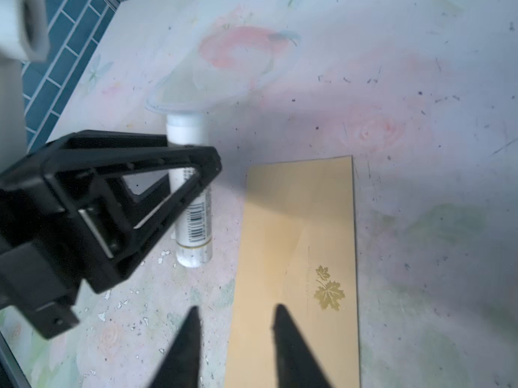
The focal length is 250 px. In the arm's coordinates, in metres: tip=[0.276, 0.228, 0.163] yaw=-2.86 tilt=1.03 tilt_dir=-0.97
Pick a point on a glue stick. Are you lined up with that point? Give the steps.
Glue stick: at (194, 219)
Going straight down, the gripper lands at: (315, 316)
Gap right in the picture ≈ -0.041 m
Gap up in the picture ≈ 0.050 m
Picture right, in the arm's axes = (cos(yaw), sin(yaw)) = (cos(-2.86), sin(-2.86)) = (-0.961, -0.278)
Picture up, in the arm's axes = (-sin(yaw), cos(yaw)) = (0.278, -0.961)
Move = gap right × picture right + gap up × picture up = -0.041 × (-0.961, -0.278) + 0.050 × (0.278, -0.961) = (0.053, -0.037) m
New position = tip + move = (0.276, 0.228) + (0.053, -0.037) = (0.329, 0.191) m
Distance to move = √(0.053² + (-0.037)²) = 0.065 m
Lined up (within 0.02 m)? 0.065 ≥ 0.02, so no
